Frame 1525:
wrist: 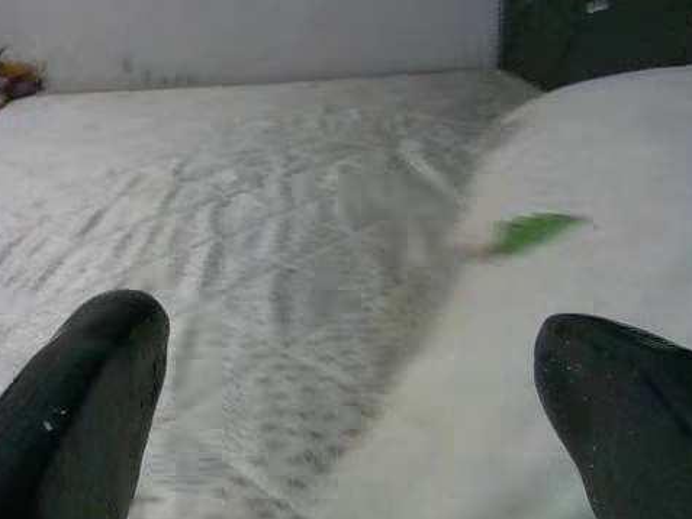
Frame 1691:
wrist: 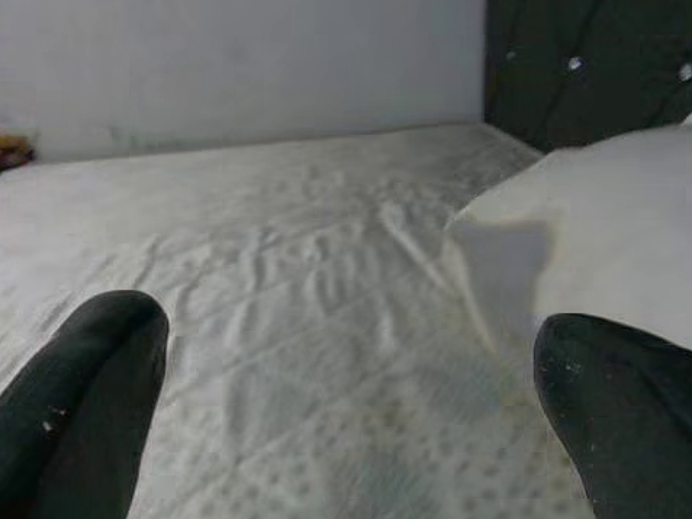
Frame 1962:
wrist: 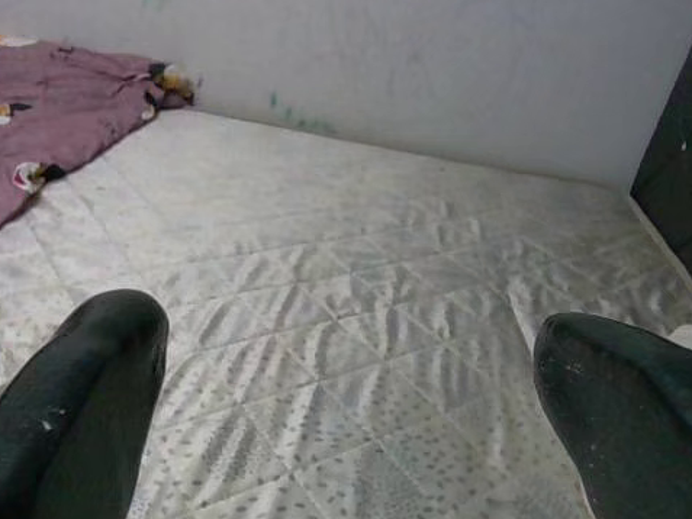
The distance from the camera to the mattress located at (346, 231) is 99.0 centimetres.
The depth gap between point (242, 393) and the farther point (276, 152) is 63.4 centimetres.
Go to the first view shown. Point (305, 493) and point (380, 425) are 9.0 centimetres apart.
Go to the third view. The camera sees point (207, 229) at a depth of 91.8 centimetres.
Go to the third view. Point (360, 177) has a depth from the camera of 120.1 centimetres.
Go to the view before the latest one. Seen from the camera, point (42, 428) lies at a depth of 6.1 centimetres.
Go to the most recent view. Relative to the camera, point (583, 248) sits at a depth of 106.4 centimetres.
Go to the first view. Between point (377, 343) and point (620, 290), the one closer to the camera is point (620, 290).
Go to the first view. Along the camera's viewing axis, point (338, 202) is 69.6 centimetres out.
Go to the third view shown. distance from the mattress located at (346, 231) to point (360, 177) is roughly 24.2 centimetres
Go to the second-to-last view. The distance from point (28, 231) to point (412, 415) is 71.9 centimetres.
